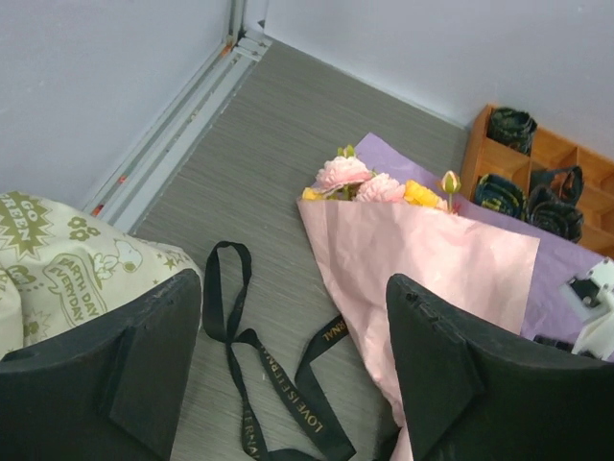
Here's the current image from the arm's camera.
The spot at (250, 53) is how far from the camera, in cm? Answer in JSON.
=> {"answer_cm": 72.9}
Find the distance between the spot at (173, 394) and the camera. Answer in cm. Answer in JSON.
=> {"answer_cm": 11.6}
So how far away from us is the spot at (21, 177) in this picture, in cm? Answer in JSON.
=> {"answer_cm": 41.7}
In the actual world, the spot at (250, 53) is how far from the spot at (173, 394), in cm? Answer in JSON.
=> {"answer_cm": 71.3}
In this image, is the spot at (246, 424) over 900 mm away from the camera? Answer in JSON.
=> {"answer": false}
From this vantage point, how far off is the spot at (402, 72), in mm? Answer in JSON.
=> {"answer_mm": 731}
